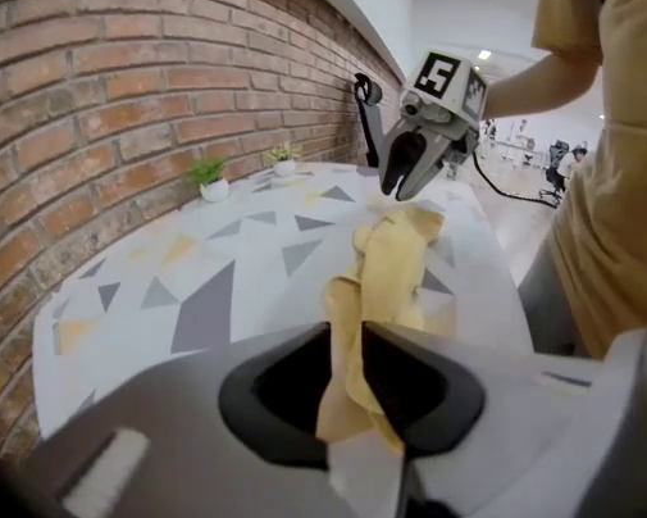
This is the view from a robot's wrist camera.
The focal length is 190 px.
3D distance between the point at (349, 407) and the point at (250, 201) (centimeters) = 37.6
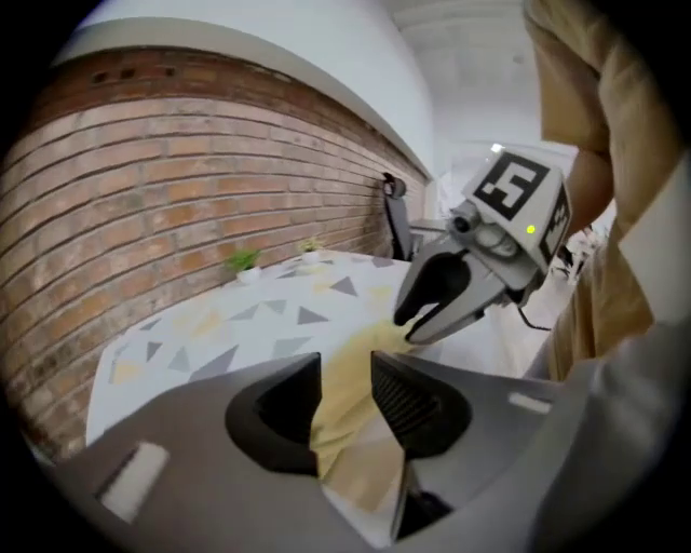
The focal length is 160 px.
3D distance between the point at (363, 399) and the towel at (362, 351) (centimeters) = 6.2
